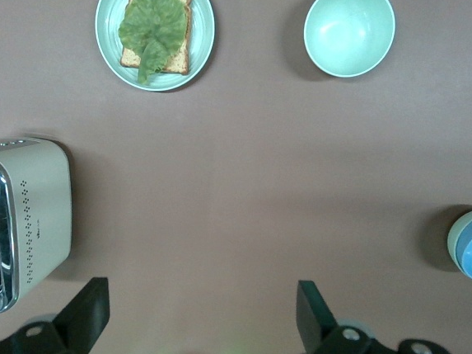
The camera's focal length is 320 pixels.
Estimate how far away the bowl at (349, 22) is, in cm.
47.3
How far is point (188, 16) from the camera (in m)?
0.517
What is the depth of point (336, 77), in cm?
54.5
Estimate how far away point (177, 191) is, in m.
0.606
